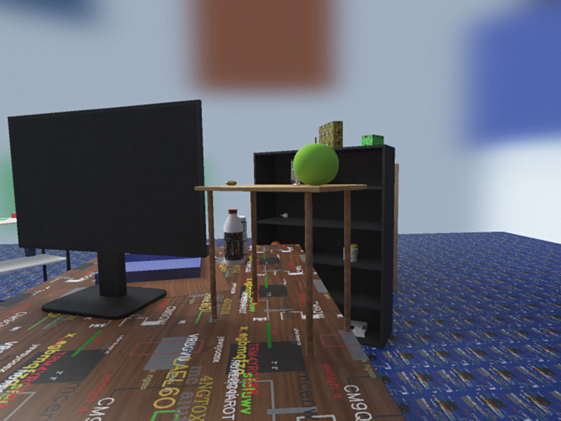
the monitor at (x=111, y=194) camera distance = 0.74 m
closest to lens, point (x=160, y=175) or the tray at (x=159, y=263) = point (x=160, y=175)
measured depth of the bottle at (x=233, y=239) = 1.09 m
